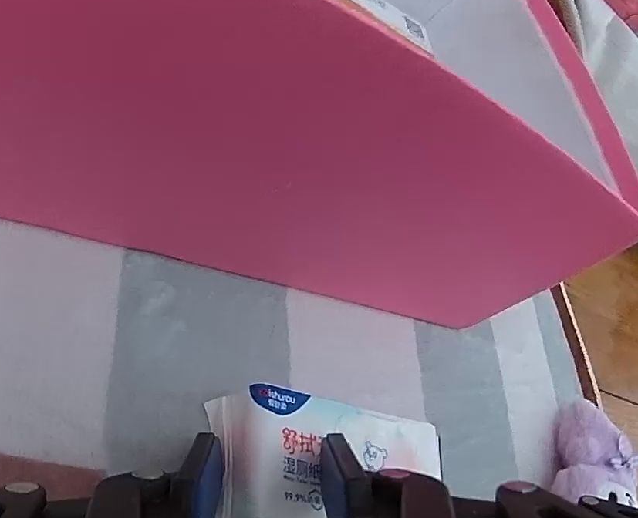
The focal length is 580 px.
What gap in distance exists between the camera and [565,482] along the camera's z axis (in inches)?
9.45

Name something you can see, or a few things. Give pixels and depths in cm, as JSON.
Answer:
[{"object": "box", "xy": [136, 95], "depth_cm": 12.2}, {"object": "pack", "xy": [298, 465], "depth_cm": 14.3}]

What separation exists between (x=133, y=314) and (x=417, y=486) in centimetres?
10.5

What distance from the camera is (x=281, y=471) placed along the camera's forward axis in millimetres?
140

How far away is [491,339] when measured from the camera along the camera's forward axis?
28.7 cm

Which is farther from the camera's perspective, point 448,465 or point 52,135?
point 448,465

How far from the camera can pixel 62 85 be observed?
11.5 cm

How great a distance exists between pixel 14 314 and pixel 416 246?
129 millimetres

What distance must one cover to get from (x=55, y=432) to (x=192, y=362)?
50 mm

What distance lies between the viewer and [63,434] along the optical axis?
13.6 cm

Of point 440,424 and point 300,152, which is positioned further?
point 440,424

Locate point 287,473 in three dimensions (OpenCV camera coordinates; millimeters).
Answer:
(-8, 55, 141)

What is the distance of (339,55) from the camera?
0.118m

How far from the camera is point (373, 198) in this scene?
0.167 meters

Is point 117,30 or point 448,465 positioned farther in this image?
point 448,465

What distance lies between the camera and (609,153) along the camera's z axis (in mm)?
226

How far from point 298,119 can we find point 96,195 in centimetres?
6.1

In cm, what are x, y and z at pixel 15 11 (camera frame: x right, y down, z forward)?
(-5.8, -5.1, 9.5)
